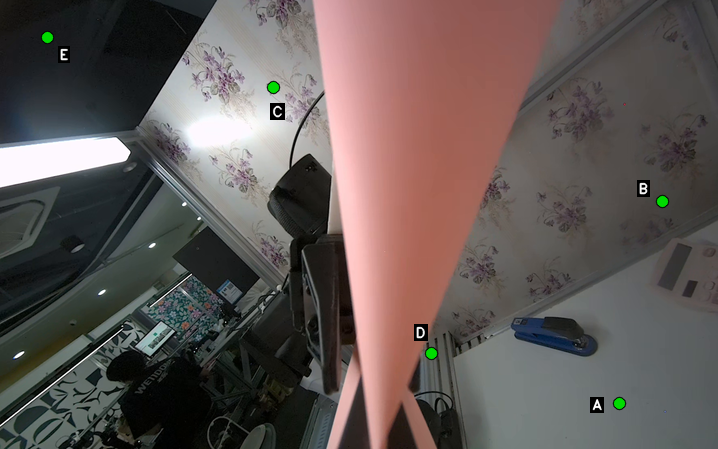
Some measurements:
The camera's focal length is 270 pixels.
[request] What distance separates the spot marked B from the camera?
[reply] Depth: 56.3 centimetres.
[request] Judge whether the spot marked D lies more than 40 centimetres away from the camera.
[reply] yes
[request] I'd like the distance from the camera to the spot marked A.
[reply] 40.0 centimetres.
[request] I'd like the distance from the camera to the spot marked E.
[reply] It's about 220.8 centimetres away.
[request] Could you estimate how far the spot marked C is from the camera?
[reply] Its depth is about 62.7 centimetres.
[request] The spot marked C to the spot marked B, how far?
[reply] It comes to 89.0 centimetres.
